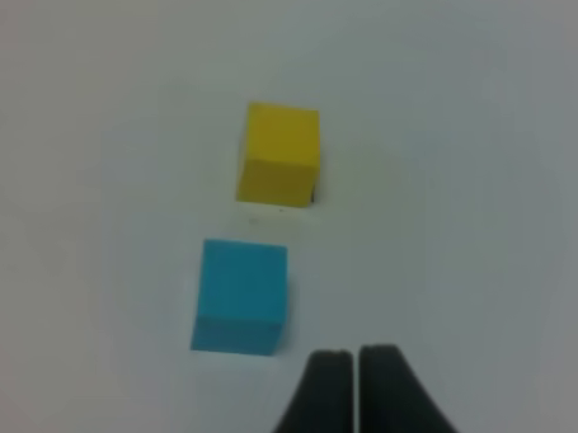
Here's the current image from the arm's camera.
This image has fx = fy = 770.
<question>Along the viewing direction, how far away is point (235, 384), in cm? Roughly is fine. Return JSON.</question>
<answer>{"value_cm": 37}</answer>
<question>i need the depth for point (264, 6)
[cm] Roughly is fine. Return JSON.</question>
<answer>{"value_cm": 53}</answer>
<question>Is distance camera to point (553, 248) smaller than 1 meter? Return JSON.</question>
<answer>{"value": true}</answer>
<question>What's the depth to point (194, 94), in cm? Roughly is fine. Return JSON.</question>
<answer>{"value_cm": 47}</answer>
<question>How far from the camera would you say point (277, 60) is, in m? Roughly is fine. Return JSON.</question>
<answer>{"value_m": 0.50}</answer>
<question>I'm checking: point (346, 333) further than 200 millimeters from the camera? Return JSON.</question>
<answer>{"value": true}</answer>
